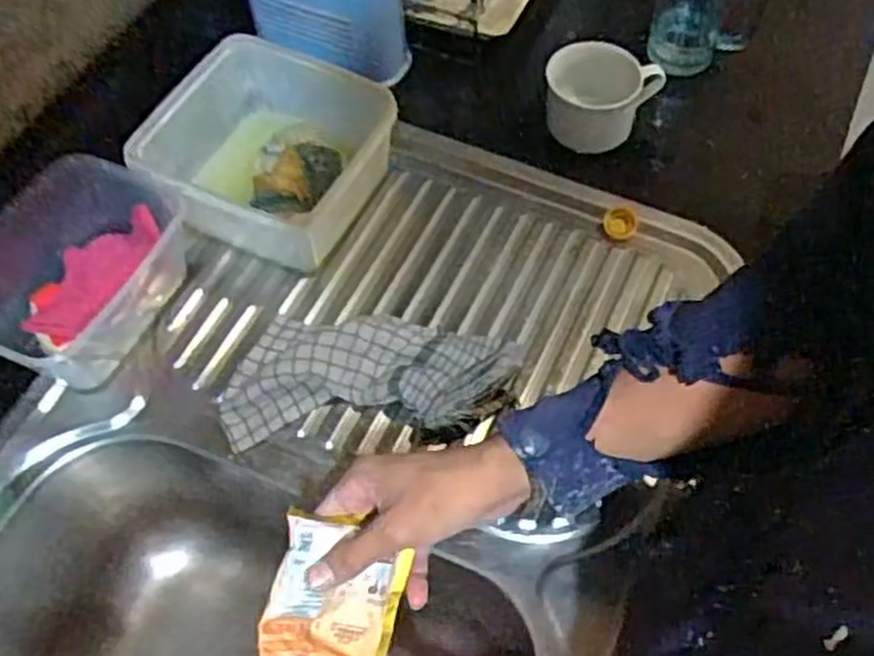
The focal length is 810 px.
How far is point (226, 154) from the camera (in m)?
0.643
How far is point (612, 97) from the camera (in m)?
0.709
